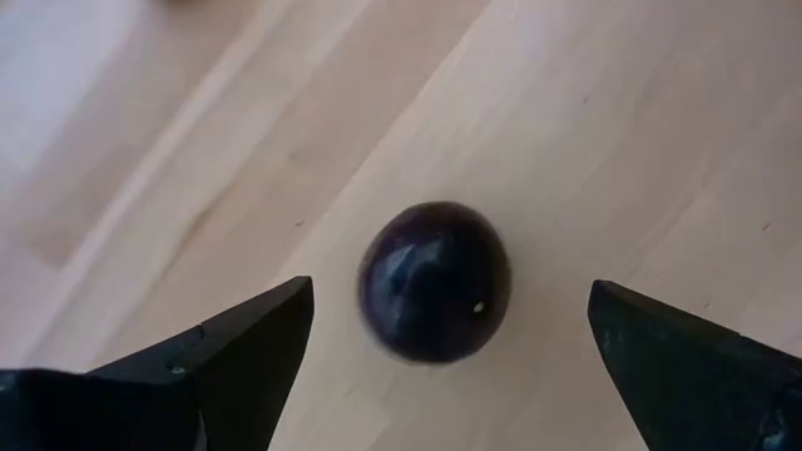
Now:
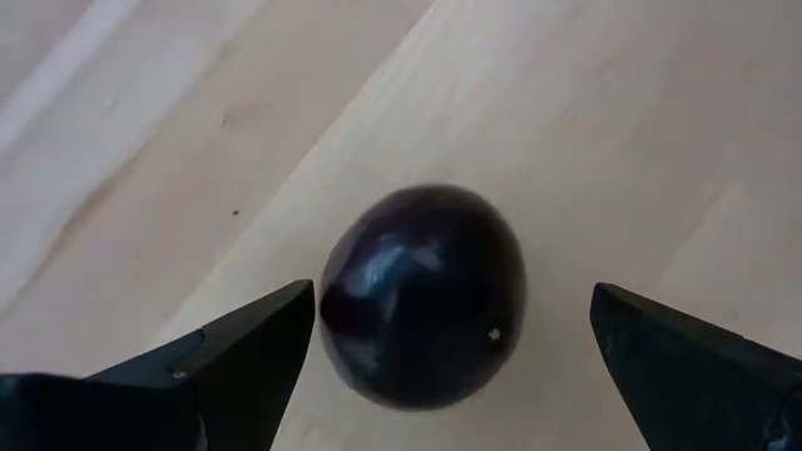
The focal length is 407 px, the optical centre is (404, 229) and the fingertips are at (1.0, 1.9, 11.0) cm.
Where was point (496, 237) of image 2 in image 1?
[483, 240]
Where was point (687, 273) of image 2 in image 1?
[665, 261]
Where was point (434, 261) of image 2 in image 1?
[435, 258]
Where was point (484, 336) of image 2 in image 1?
[471, 309]
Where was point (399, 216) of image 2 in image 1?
[406, 227]
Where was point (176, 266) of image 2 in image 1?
[259, 262]
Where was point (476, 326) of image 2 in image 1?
[465, 302]
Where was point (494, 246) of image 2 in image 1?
[481, 246]
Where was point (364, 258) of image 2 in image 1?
[385, 256]
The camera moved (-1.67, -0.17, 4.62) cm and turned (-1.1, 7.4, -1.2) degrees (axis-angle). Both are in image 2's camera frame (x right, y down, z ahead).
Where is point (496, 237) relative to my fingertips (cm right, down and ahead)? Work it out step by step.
Match in image 1: (483, 240)
Lens distortion: small
Without the rotation = (483, 240) rotated by (1.1, -7.4, 1.2) degrees = (429, 233)
Disparity in x = 429 - 496 = -67 px
Pixels from centre = 429 - 404 = 25 px
Depth = (focal length × move right - pixels from centre × move ahead) / disparity = (407 × (-1.67) - 25 × 4.62) / (-67) = (-679.69 - 115.5) / (-67) = -795.19 / (-67) = 11.9 cm
Right of the camera = (x - centre x) × depth / focal length = (496 - 404) × 11.9 / 407 = 2.7 cm
Down from the camera = (y - centre y) × depth / focal length = (237 - 229) × 11.9 / 407 = 0.2 cm
Offset = (right, down, depth) - fingertips = (2.7, 0.2, 11.9) - (1.0, 1.9, 11.0) = (1.7, -1.7, 0.9) cm
Between the fingers? maybe
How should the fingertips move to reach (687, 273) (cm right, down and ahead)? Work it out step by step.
Match in image 1: (665, 261)
Lens distortion: small
Without the rotation = (665, 261) rotated by (1.1, -7.4, 1.2) degrees = (595, 256)
Disparity in x = 595 - 687 = -92 px
Pixels from centre = 595 - 404 = 191 px
Depth = (focal length × move right - pixels from centre × move ahead) / disparity = (407 × (-1.67) - 191 × 4.62) / (-92) = (-679.69 - 882.42) / (-92) = -1562.11 / (-92) = 17.0 cm
Right of the camera ≈ 12.0 cm
Down from the camera ≈ 1.9 cm
Offset = (right, down, depth) - fingertips = (12.0, 1.9, 17.0) - (1.0, 1.9, 11.0) = (11.0, 0.0, 6.0) cm
Between the fingers? no
